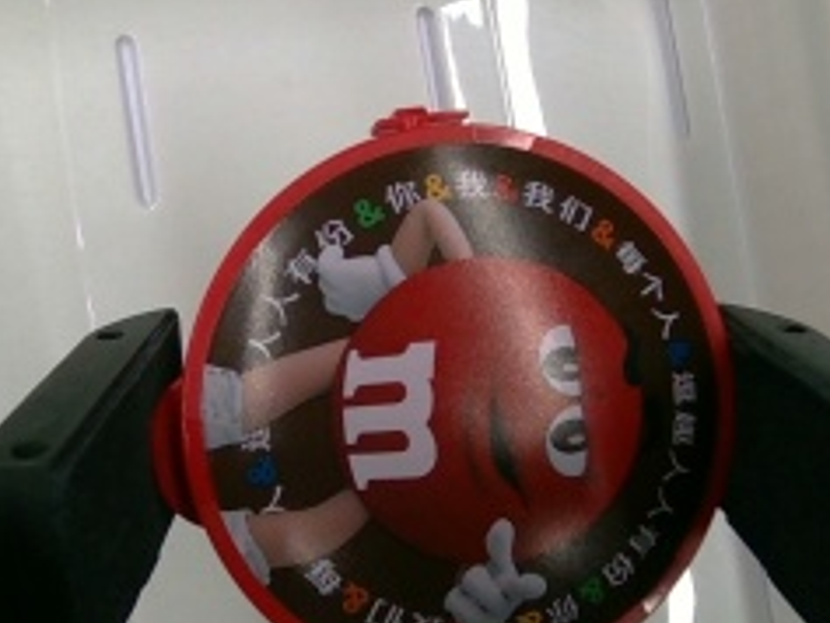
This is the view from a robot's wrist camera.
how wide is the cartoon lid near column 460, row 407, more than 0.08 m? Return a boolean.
false

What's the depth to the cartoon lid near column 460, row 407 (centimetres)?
8.1 cm

